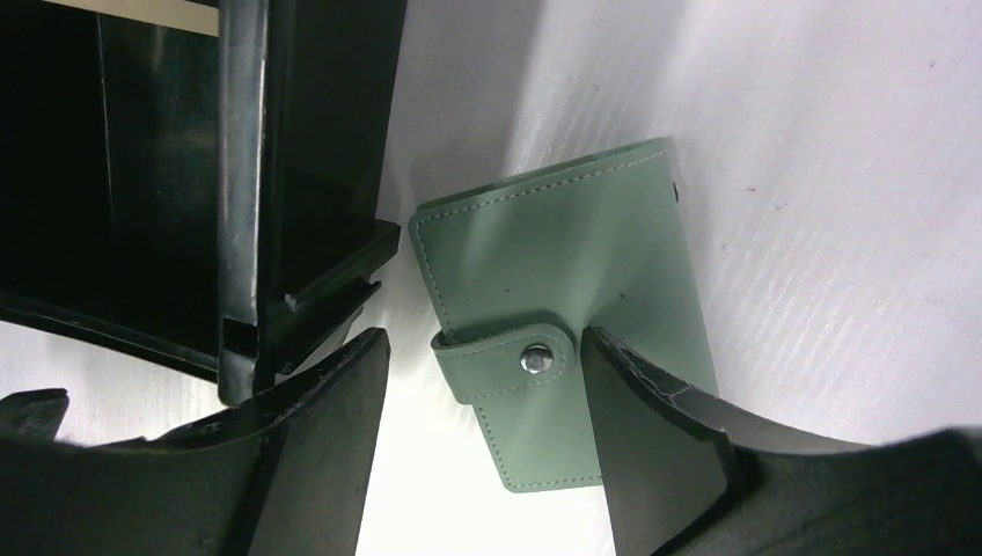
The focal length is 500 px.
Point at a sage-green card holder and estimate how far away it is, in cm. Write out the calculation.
Pixel: (554, 255)
Opposite edges: (437, 358), (696, 294)
Apparent size = sqrt((696 - 437)^2 + (358 - 294)^2) = 267 px
Physical size: about 8.0 cm
Distance = focal length * physical size / apparent size = 500 * 8.0 / 267 = 15.0 cm
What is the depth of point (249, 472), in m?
0.065
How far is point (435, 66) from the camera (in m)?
0.146
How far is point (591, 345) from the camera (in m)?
0.138
